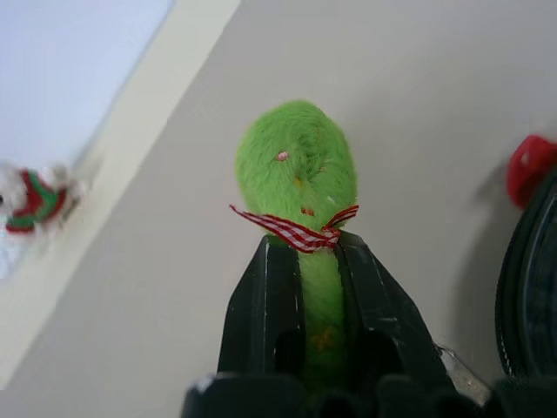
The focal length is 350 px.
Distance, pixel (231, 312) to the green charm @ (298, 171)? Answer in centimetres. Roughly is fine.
roughly 4 cm
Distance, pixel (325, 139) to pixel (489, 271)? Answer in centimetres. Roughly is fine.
roughly 8 cm
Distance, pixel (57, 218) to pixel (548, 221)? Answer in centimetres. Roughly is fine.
roughly 44 cm
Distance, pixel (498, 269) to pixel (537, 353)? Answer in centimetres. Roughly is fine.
roughly 3 cm
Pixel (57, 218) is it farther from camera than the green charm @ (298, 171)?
yes
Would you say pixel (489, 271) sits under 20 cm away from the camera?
yes
